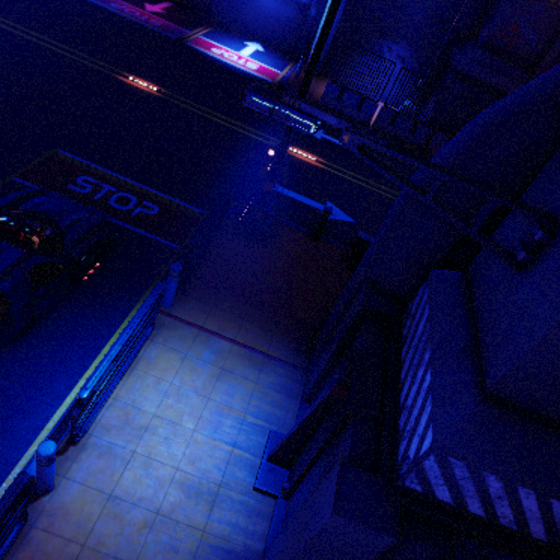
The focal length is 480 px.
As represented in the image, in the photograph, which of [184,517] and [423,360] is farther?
[184,517]

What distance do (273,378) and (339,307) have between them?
1.89 m

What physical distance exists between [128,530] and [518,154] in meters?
7.19

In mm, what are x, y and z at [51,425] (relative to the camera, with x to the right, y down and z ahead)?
(-3491, 2234, 7607)

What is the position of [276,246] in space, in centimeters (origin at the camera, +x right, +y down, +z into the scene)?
(-6, -89, 1259)

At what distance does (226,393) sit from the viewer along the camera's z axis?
346 inches

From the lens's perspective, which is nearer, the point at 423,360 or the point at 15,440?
the point at 423,360

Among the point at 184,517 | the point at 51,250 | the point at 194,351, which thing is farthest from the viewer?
the point at 194,351

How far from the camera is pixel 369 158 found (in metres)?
4.57

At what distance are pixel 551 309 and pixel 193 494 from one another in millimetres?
5689

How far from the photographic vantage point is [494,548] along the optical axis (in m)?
5.20

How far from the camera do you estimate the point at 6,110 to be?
1345cm

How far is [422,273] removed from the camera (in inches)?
291

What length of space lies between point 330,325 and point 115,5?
21.0 m

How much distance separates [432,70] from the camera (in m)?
23.5

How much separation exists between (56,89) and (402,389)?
14408 millimetres

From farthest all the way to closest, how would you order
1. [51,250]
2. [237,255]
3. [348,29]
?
[348,29], [237,255], [51,250]

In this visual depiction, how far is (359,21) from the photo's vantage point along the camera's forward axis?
908 inches

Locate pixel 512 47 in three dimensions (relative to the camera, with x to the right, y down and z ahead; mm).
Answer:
(9755, -9719, 19608)

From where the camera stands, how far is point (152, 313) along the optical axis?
888cm

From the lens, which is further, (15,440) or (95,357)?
(95,357)

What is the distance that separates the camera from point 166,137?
15233 millimetres

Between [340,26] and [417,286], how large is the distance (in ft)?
66.3
